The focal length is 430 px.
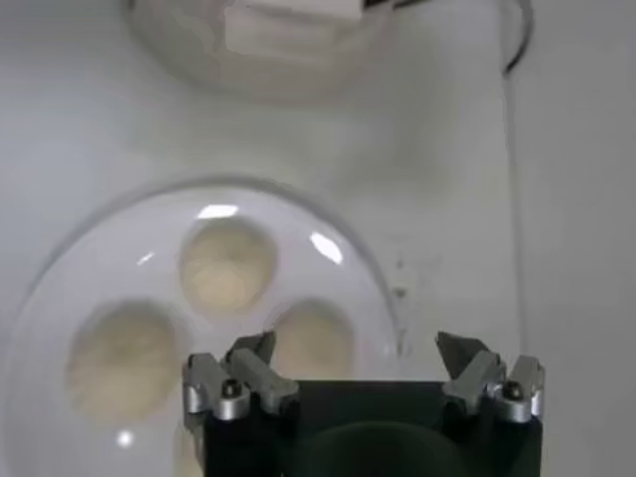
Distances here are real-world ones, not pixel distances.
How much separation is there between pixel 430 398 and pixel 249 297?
0.243 m

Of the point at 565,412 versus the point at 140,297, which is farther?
the point at 565,412

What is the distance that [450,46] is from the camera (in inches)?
17.89

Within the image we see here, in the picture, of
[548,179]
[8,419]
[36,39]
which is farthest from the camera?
[548,179]

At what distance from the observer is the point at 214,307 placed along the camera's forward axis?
369 millimetres

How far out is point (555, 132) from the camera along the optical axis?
46.2 cm

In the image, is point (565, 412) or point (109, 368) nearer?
point (109, 368)

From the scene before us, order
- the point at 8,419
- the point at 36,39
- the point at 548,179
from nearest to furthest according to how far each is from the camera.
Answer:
the point at 8,419
the point at 36,39
the point at 548,179

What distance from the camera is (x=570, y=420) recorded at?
403 mm

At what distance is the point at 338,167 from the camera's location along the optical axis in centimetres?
41.0

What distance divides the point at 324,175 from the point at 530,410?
0.297 m

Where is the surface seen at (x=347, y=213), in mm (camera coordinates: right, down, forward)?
(28, -24, 395)

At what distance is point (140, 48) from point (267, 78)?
0.385 feet

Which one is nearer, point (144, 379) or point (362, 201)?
point (144, 379)

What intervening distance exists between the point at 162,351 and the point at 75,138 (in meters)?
0.199

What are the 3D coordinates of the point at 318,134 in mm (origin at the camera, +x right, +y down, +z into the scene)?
(1, -101, 411)

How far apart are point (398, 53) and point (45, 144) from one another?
0.343m

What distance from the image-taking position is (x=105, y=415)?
0.341 m

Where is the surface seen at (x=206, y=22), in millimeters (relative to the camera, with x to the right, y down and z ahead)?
(-105, -204, 406)

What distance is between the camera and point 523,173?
447 mm

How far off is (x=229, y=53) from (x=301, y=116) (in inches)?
3.52

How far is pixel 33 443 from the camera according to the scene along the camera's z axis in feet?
1.092

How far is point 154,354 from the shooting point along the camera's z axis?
355 millimetres
